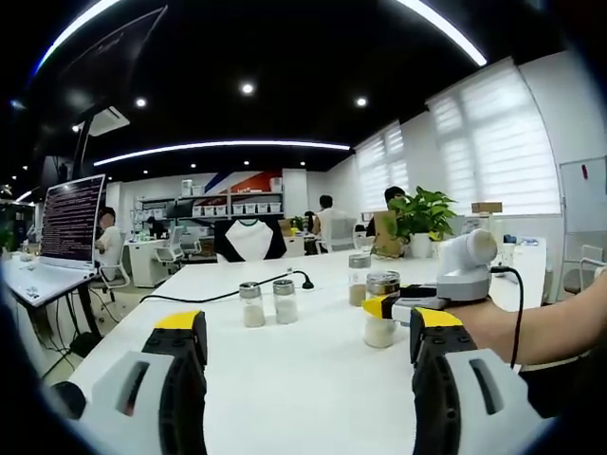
the spot at pixel (232, 237) observed depth	1.2 m
depth at the spot at pixel (177, 247)	2.7 m
more distant: the spot at pixel (430, 132) or the spot at pixel (379, 288)	the spot at pixel (430, 132)
camera-to-spot at pixel (295, 140) distance	3.6 m
the spot at pixel (295, 140) to the spot at pixel (177, 247) dist	2.9 m
estimated depth of the spot at pixel (142, 175)	4.1 m
estimated depth of the spot at pixel (303, 169)	5.5 m
the spot at pixel (379, 288) ↔ the spot at pixel (142, 175) distance	6.4 m
